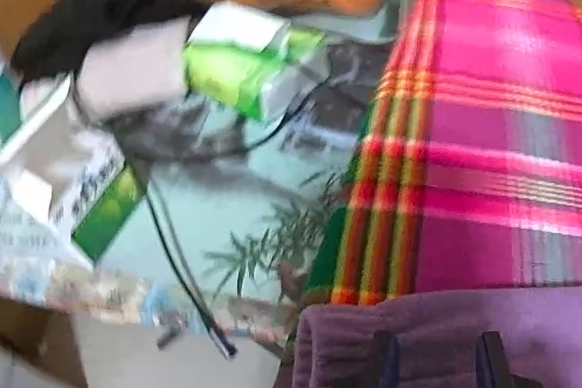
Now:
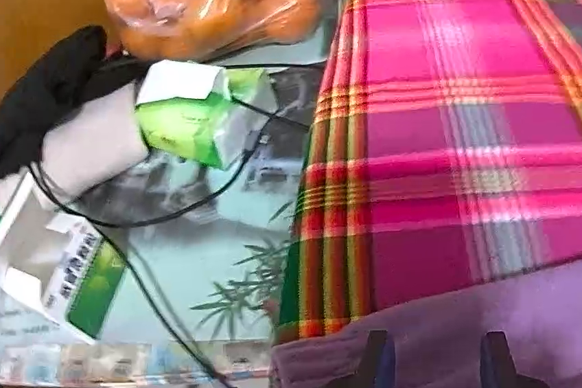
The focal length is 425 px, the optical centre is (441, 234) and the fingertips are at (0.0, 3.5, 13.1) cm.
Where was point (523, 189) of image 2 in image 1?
[574, 206]
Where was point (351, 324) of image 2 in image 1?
[386, 301]
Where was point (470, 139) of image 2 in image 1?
[529, 146]
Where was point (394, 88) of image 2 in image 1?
[461, 81]
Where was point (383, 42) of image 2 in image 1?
[457, 36]
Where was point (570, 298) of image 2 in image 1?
out of view
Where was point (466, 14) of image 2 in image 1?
[539, 27]
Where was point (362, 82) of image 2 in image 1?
[430, 68]
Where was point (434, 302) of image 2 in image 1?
[477, 295]
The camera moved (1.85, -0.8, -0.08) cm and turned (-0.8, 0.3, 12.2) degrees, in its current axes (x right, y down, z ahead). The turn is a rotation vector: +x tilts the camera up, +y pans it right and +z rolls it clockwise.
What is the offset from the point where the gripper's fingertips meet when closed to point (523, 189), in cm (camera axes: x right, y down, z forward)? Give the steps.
Match in image 1: (574, 206)
Lens distortion: too large to triangulate
Depth: about 19.2 cm
Right of the camera = (x - centre x) * depth / focal length = (523 - 441) * 19.2 / 425 = 3.7 cm
Down from the camera = (y - centre y) * depth / focal length = (189 - 234) * 19.2 / 425 = -2.0 cm
Offset = (right, down, depth) - fingertips = (3.7, -2.0, 19.2) - (0.0, 3.5, 13.1) = (3.7, -5.5, 6.1) cm
Between the fingers? no
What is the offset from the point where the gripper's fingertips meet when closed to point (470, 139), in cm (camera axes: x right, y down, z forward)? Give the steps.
Match in image 1: (529, 146)
Lens distortion: small
With the camera's turn undone = (529, 146) rotated by (0.8, -0.3, -12.2) degrees = (506, 123)
Parallax in x = 506 - 470 = 36 px
Pixels from centre = 506 - 441 = 65 px
Depth = (focal length * move right - pixels from centre * move ahead) / parallax = (425 * 1.85 - 65 * (-0.08)) / 36 = (786.25 - (-5.2)) / 36 = 791.45 / 36 = 22.0 cm
Right of the camera = (x - centre x) * depth / focal length = (470 - 441) * 22.0 / 425 = 1.5 cm
Down from the camera = (y - centre y) * depth / focal length = (139 - 234) * 22.0 / 425 = -4.9 cm
Offset = (right, down, depth) - fingertips = (1.5, -4.9, 22.0) - (0.0, 3.5, 13.1) = (1.5, -8.4, 8.9) cm
Between the fingers? no
